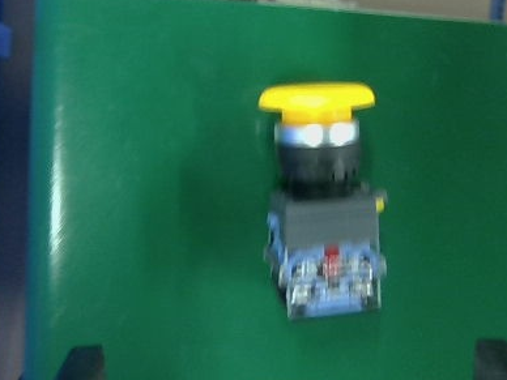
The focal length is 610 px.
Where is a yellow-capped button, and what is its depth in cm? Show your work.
Location: (305, 103)
Endpoints: (259, 105), (374, 101)
Size in the image = √((374 - 259)² + (105 - 101)²) = 115 px
Real size ≈ 4.4 cm
Distance = focal length · real size / size in the image = 610 · 4.4 / 115 = 23.3 cm
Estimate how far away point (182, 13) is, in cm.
21.6
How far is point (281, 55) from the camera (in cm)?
22.3
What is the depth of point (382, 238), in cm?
23.4
